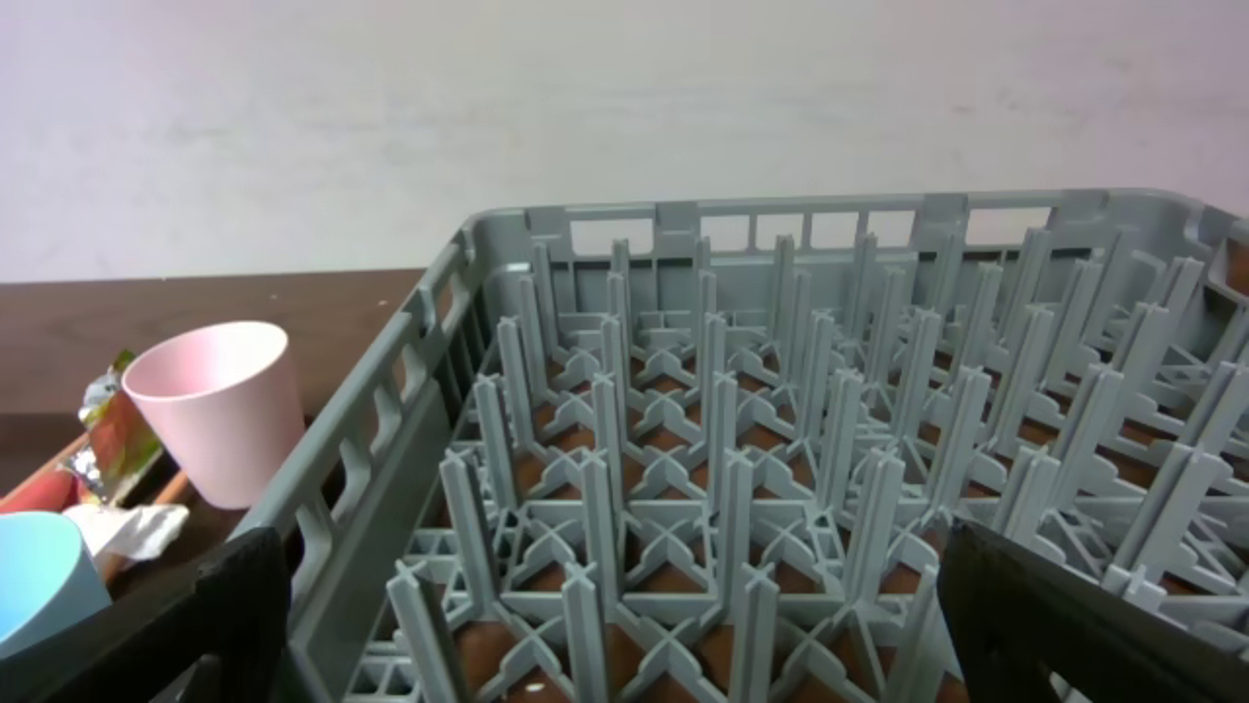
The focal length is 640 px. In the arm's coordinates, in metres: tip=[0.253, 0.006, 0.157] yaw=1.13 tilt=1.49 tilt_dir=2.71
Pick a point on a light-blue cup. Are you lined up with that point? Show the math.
Light-blue cup: pixel (59, 557)
Going straight down, the gripper lands: below the picture
Error right in the picture ≈ -0.210 m
Error up in the picture ≈ 0.093 m
Picture right, in the arm's axes = (cos(yaw), sin(yaw)) = (cos(1.13), sin(1.13)) = (0.427, 0.904)
Picture up, in the arm's axes = (-sin(yaw), cos(yaw)) = (-0.904, 0.427)
Move = error right · picture right + error up · picture up = -0.210 · (0.427, 0.904) + 0.093 · (-0.904, 0.427) = (-0.174, -0.150) m
Goal = tip + move = (0.253, 0.006) + (-0.174, -0.150) = (0.079, -0.144) m
Distance to move = √((-0.174)² + (-0.150)²) = 0.230 m
Lined up (within 0.02 m)? 0.230 ≥ 0.02, so no
